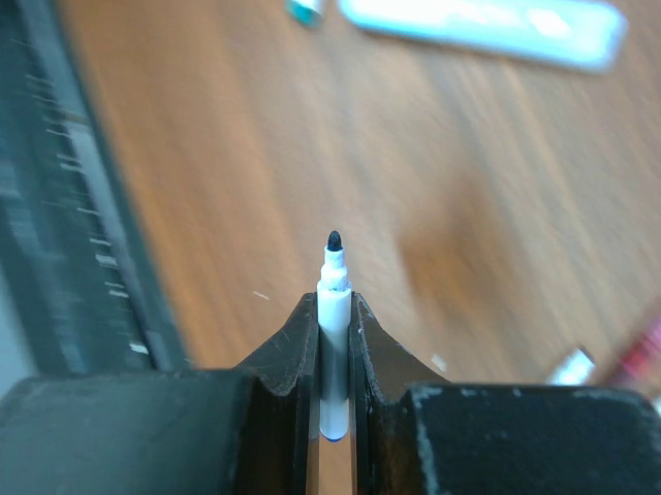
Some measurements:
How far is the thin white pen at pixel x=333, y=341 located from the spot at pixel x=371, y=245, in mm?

That's roughly 114 millimeters.

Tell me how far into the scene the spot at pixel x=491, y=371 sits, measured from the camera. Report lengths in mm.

Maybe 211 millimeters.

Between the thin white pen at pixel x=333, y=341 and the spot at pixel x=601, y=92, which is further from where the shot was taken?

The spot at pixel x=601, y=92 is further away.

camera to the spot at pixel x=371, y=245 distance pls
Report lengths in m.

0.222 meters.

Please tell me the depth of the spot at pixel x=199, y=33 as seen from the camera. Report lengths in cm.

About 23.4 centimeters from the camera.

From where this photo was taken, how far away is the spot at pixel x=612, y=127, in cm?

Around 17.8 centimeters.

